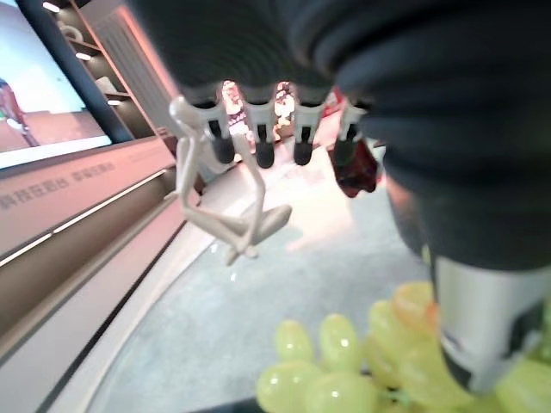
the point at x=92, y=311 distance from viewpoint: 1.219 m
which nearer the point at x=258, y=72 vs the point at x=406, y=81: The point at x=406, y=81
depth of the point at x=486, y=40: 0.040 m
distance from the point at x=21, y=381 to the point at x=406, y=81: 1.361 m
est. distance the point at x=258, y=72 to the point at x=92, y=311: 1.492 m
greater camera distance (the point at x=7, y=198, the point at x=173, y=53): The point at x=7, y=198
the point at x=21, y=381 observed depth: 0.889 m
